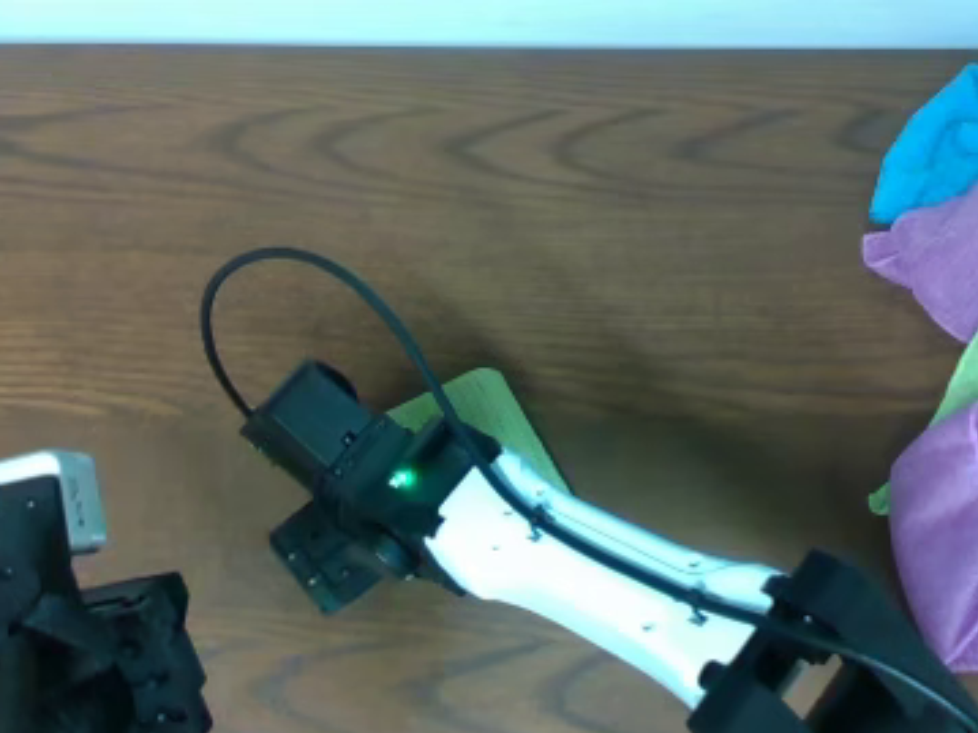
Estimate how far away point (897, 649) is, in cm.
49.4
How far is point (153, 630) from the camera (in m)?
0.488
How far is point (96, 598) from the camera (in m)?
0.509
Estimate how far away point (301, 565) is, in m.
0.792
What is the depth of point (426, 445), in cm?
62.9
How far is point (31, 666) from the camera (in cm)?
40.3
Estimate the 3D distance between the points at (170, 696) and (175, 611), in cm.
3.4
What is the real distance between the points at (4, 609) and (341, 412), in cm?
29.5
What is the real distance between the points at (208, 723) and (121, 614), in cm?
5.9
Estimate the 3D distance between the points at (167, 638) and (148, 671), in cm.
1.7
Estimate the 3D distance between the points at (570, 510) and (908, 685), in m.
0.166
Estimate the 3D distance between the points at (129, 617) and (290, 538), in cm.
28.5
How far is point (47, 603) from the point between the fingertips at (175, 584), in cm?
8.5
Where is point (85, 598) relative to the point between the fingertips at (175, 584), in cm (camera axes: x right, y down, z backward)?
-1.3, -0.1, 8.5
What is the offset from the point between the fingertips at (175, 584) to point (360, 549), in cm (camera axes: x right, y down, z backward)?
8.5, -1.6, -3.1
